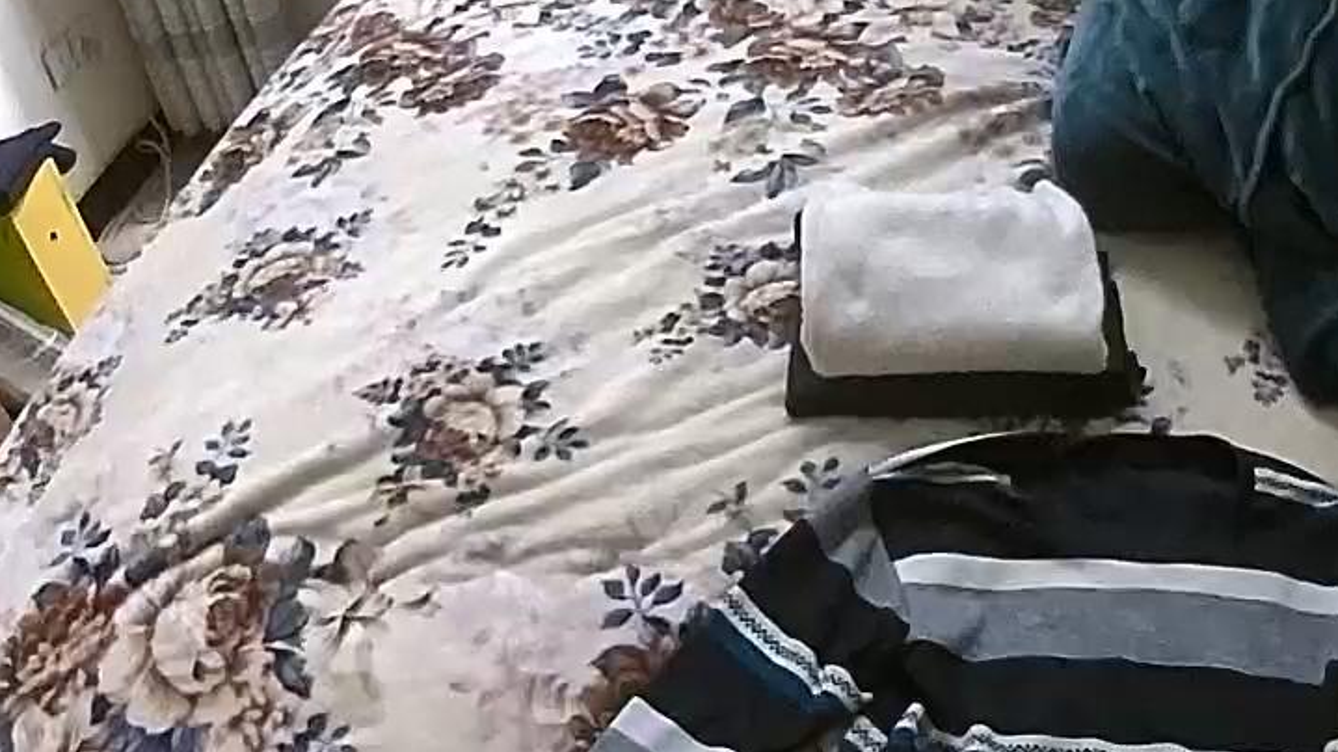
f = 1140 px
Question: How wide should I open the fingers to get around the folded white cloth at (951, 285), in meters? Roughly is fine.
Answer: Somewhere near 0.26 m.

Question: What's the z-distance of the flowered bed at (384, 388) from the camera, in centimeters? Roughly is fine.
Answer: 98 cm.

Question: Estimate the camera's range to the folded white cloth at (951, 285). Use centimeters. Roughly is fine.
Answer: It's 94 cm away.

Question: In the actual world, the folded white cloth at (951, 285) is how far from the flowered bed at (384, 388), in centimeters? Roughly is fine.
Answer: Around 52 cm.

